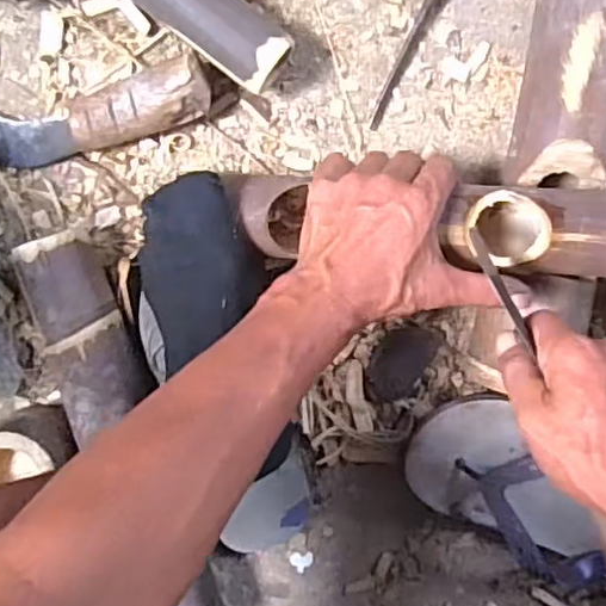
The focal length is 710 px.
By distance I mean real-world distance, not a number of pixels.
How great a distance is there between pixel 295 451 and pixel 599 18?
1.313 feet

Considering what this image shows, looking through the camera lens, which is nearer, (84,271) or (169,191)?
(169,191)

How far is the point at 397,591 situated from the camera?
625mm

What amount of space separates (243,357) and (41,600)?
15.5 centimetres

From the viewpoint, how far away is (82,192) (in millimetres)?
563

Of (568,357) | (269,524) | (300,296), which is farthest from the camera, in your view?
(269,524)

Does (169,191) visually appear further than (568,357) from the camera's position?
Yes

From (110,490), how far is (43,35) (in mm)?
379

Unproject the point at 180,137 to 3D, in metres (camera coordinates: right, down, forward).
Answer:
(-0.097, -0.133, 0.547)

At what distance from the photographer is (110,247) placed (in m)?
0.565

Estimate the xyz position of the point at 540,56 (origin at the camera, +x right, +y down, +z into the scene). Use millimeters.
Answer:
(171, -177, 484)

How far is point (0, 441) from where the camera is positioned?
55.3 centimetres

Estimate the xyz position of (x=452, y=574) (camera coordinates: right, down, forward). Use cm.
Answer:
(12.2, 21.5, 62.0)

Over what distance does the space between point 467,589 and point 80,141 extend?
18.68 inches

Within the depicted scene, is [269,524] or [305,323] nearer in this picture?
[305,323]

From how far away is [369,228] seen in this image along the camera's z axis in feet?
1.477

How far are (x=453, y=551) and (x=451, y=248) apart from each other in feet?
0.903

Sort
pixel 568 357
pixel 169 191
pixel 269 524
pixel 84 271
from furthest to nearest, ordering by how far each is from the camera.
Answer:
1. pixel 269 524
2. pixel 84 271
3. pixel 169 191
4. pixel 568 357

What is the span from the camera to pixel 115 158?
0.554 metres

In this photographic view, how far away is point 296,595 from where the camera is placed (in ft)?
2.060

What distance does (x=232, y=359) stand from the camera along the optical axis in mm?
397

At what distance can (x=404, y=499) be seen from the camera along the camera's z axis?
607 millimetres

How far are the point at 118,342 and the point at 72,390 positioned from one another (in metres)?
0.046
